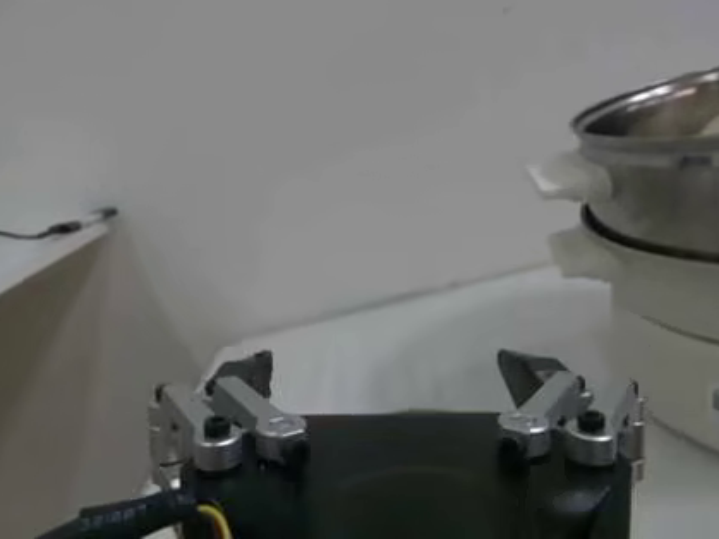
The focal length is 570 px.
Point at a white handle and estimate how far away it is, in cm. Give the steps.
Location: (567, 175)
Edges: (531, 176), (608, 176)
Apparent size = 608 − 531 = 77 px
True size ≈ 5.3 cm
Distance from the camera = focal length × true size / apparent size = 570 × 5.3 / 77 = 39.2 cm
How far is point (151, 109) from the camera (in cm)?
69.1
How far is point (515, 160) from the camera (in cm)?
70.4
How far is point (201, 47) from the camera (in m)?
0.67
